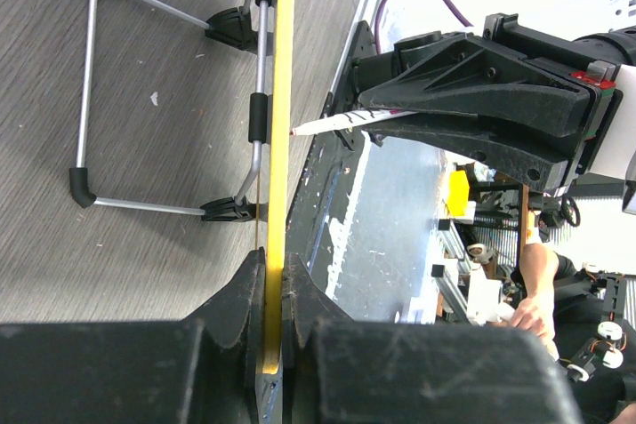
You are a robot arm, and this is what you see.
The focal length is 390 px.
L/R of the marker near (364, 116) w.r.t. gripper: Right
the marker near (364, 116) distance from lens: 25.2 cm
the metal stand near (228, 26) camera depth: 32.2 cm
